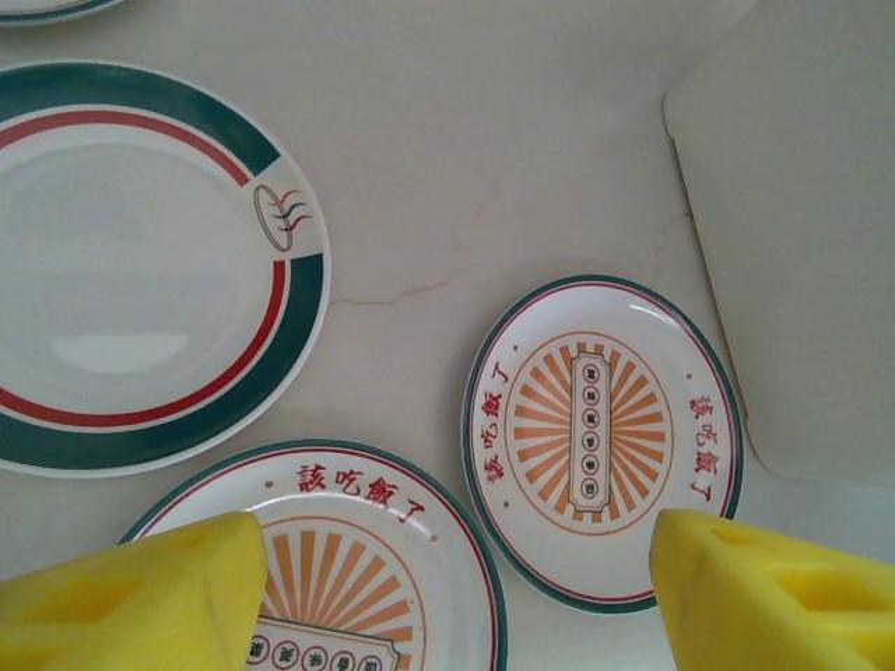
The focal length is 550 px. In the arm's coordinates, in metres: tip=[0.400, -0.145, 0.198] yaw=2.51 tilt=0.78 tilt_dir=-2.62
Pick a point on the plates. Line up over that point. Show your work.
Plates: pixel (602, 441)
Going straight down, the gripper lands at: (317, 501)
Offset right in the picture ≈ 0.158 m
Offset up in the picture ≈ 0.028 m
Picture right, in the arm's axes = (cos(yaw), sin(yaw)) = (cos(2.51), sin(2.51)) = (-0.807, 0.590)
Picture up, in the arm's axes = (-sin(yaw), cos(yaw)) = (-0.590, -0.807)
Move = offset right * picture right + offset up * picture up = 0.158 * (-0.807, 0.590) + 0.028 * (-0.590, -0.807) = (-0.144, 0.071) m
Goal = tip + move = (0.400, -0.145) + (-0.144, 0.071) = (0.256, -0.074) m
Length of the move = sqrt((-0.144)^2 + 0.071^2) = 0.161 m
Lined up to begin with (within 0.02 m)? 0.161 >= 0.02, so no
